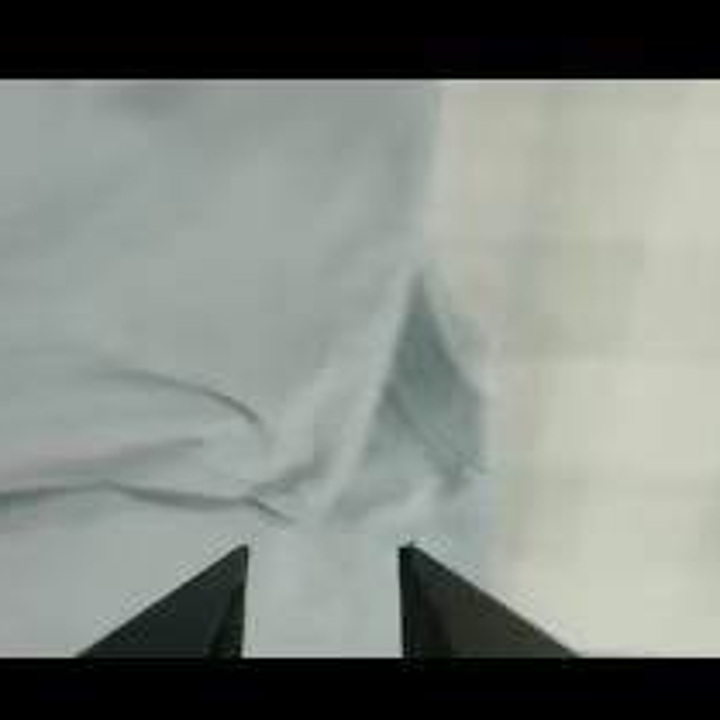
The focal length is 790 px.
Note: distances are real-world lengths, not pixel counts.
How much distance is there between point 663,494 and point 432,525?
0.083 metres

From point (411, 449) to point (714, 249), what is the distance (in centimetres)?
11.8

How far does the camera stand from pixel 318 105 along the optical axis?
0.248m

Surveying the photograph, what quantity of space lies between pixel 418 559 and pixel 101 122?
0.172 meters

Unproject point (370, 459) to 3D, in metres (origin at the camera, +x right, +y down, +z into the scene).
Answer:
(0.004, 0.037, 0.288)

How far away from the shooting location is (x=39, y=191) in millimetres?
261

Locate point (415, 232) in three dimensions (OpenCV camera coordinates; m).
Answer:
(0.018, -0.041, 0.262)

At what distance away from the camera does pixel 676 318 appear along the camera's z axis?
269mm

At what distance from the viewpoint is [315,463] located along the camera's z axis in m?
0.289

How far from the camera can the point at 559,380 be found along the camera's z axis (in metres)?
0.275

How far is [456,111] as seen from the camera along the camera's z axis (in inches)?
9.85

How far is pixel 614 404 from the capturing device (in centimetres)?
27.7

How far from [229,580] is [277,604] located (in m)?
0.157

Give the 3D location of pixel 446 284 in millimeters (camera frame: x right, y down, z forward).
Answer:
(28, -25, 266)

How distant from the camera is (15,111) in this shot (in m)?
0.253

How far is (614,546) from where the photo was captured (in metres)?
0.296

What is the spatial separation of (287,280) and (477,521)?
115mm

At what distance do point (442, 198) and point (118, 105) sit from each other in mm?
107
